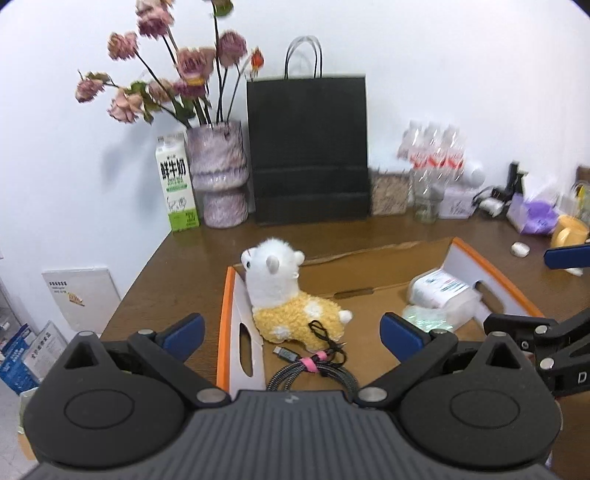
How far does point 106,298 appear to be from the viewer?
0.864 m

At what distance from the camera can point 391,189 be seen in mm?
605

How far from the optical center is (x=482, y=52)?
1.665 ft

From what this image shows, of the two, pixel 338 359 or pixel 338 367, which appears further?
pixel 338 359

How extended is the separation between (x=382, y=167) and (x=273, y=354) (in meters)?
0.462

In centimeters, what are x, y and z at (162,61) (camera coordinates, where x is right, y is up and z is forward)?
(-33.4, 47.5, 53.0)

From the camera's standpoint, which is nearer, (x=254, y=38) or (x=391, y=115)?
(x=254, y=38)

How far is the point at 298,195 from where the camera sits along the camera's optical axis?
1.974 ft

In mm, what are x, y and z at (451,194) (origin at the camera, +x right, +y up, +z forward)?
(391, 129, 590)

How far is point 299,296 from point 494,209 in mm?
643

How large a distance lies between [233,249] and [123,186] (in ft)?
1.443

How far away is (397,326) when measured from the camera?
0.118 metres

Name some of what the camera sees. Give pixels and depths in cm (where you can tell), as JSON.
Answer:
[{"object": "coiled braided cable", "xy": [297, 368]}, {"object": "open cardboard box", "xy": [226, 306], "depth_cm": 27.2}, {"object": "milk carton", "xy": [177, 184], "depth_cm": 59.5}, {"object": "black paper bag", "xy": [308, 147], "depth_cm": 55.8}]

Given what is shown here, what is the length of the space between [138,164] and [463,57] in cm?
96.7

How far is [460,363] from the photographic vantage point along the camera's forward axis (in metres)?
0.080

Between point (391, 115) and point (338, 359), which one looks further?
point (391, 115)

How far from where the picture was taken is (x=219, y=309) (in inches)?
15.00

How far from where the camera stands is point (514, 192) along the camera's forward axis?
0.670 m
